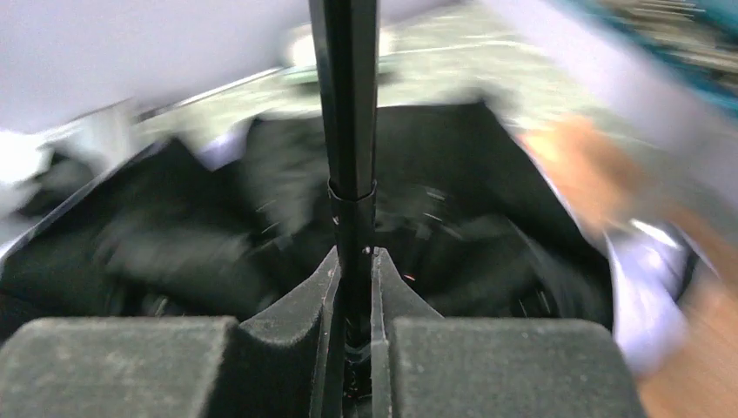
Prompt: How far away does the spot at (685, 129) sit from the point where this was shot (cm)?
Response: Maybe 50.8 cm.

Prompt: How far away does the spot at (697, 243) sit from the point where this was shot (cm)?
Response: Maybe 45.5 cm.

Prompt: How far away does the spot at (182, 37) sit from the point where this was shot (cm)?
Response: Maybe 64.6 cm.

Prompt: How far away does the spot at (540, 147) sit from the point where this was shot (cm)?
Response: Maybe 54.8 cm.

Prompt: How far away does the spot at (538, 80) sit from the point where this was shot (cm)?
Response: Maybe 64.0 cm.

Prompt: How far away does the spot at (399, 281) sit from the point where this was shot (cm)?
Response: Maybe 10.4 cm.

